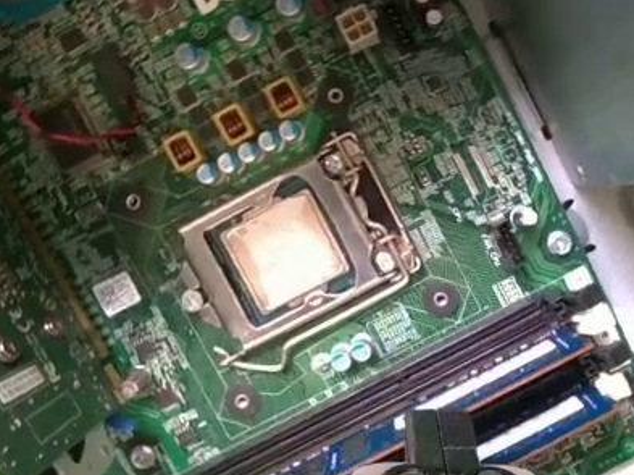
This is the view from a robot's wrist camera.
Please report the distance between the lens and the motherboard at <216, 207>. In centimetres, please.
20.8 centimetres
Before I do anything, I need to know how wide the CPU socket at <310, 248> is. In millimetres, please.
50 millimetres
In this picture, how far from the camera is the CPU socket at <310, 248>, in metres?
0.206 metres
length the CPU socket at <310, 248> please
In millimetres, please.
73 millimetres
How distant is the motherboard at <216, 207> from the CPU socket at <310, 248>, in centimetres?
3.3 centimetres
